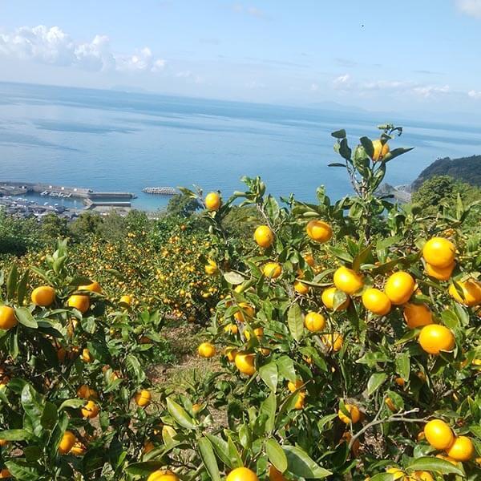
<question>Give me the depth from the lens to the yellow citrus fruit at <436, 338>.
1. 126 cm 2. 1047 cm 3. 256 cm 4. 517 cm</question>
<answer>1.</answer>
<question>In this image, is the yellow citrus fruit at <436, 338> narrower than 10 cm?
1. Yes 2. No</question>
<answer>1.</answer>
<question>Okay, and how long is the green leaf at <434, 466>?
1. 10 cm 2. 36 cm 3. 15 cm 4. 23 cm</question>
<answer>1.</answer>
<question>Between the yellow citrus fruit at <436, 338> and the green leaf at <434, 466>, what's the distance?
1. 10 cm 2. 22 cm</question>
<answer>2.</answer>
